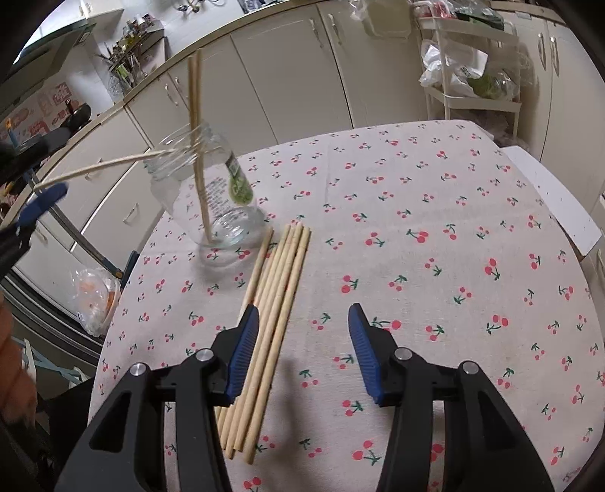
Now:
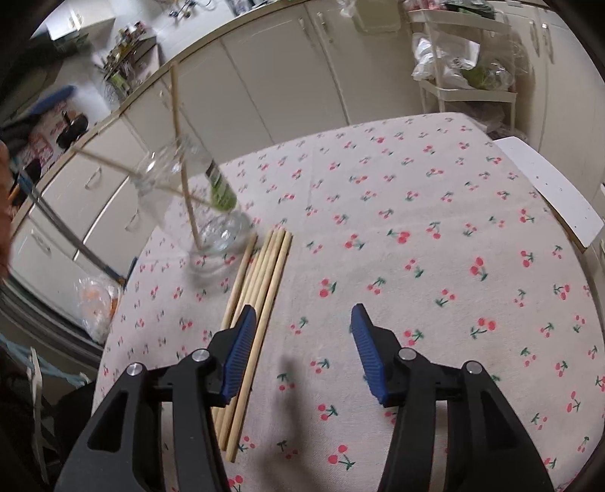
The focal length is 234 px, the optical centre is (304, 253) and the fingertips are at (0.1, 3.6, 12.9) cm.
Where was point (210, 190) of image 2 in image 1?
[230, 180]
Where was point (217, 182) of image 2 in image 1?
[236, 173]
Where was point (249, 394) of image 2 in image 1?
[269, 392]
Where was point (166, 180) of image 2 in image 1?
[183, 167]
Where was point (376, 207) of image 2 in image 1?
[394, 207]
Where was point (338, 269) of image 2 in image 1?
[359, 266]
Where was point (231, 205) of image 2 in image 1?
[248, 198]
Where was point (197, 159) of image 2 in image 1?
[217, 148]
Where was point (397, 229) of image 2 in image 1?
[416, 229]
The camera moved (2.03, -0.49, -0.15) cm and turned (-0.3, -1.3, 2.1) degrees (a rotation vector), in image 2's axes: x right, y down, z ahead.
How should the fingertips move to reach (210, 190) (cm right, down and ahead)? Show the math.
Match in image 1: (230, 180)
Lens distortion: too large to triangulate
Depth by eye ≈ 18.7 cm
Right of the camera ≈ -8.2 cm
Down from the camera ≈ -5.6 cm
From the fingertips = (right, down, depth) - fingertips = (-8.2, -5.6, 18.7) - (0.1, 3.6, 12.9) = (-8.3, -9.2, 5.8) cm
Is that point where the fingertips would close? no
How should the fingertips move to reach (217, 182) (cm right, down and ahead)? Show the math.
Match in image 1: (236, 173)
Lens distortion: too large to triangulate
Depth by eye ≈ 19.2 cm
Right of the camera ≈ -7.8 cm
Down from the camera ≈ -6.3 cm
From the fingertips = (right, down, depth) - fingertips = (-7.8, -6.3, 19.2) - (0.1, 3.6, 12.9) = (-7.9, -9.9, 6.3) cm
Is that point where the fingertips would close? no
